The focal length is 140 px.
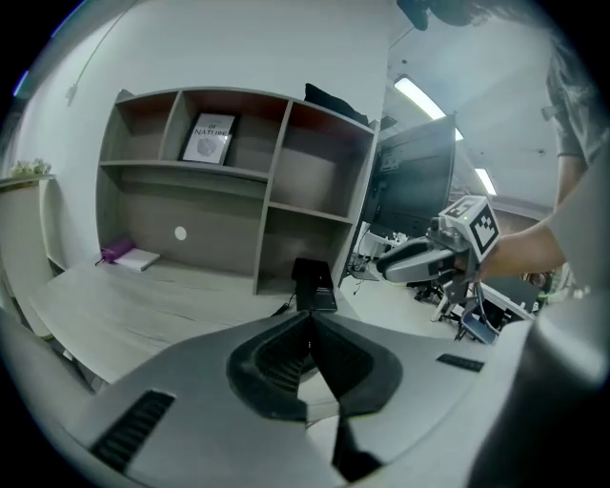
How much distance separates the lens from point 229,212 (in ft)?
1.438

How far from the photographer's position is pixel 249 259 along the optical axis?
19.42 inches

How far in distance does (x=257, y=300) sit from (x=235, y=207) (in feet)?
0.998

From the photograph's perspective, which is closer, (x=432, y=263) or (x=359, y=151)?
(x=432, y=263)

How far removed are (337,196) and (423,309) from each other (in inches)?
97.75

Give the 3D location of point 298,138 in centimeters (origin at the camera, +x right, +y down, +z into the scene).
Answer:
(-2.6, -34.7, 41.4)

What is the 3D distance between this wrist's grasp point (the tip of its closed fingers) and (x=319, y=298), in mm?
321

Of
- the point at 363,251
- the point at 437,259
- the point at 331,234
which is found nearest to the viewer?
the point at 437,259

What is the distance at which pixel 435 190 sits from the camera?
0.544 m

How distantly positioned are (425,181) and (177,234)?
3.743 ft

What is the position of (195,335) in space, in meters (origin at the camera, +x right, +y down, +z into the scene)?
(-0.231, 0.193, 0.225)

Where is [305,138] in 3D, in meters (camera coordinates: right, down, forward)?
(-0.004, -0.351, 0.418)

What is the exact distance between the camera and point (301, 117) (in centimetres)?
34.2

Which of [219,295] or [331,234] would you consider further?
[331,234]

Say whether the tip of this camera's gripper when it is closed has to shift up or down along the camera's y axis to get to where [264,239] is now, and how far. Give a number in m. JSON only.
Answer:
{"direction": "up", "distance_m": 0.067}

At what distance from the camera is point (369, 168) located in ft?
1.225

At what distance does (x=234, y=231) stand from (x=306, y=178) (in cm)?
30.1

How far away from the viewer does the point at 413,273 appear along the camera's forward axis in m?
0.154

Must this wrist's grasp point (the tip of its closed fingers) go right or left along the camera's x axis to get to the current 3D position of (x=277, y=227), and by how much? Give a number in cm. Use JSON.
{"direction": "left", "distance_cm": 10.8}

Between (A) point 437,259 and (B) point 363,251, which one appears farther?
(B) point 363,251

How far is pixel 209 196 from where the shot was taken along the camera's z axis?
1.340 feet

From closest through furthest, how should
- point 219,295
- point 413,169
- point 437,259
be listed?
point 437,259
point 219,295
point 413,169

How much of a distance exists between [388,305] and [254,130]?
7.640 feet

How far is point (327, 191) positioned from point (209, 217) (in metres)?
0.418

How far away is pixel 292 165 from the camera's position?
43.8cm

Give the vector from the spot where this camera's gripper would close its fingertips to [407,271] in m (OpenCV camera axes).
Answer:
(0.118, -0.019, 0.047)

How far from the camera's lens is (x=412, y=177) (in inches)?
26.58
